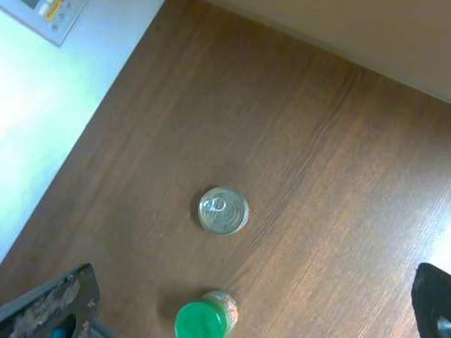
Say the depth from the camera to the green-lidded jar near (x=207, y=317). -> Roughly 39.8 cm.
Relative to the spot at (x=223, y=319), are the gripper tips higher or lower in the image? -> Higher.
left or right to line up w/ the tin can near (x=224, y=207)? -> Left.
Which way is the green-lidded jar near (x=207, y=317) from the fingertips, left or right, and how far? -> Left 6.7 cm.
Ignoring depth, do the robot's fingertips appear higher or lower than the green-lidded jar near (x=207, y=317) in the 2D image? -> Higher.
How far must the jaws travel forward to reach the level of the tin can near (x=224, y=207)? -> Roughly 33.4 cm.
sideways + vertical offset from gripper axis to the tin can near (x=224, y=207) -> Left 5.4 cm and down 18.3 cm.
